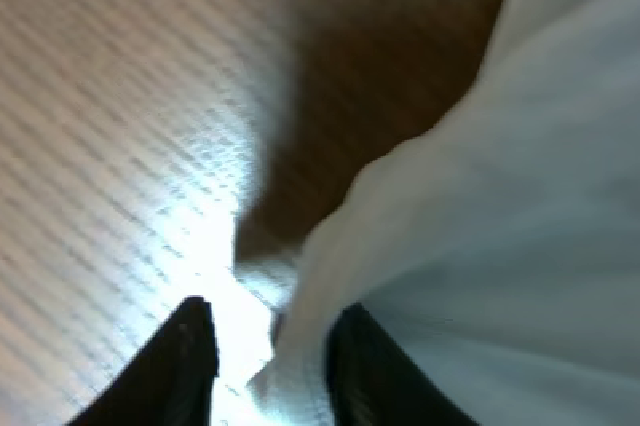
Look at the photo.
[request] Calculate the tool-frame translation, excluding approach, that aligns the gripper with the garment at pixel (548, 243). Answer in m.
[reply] 0.051m right, 0.015m up
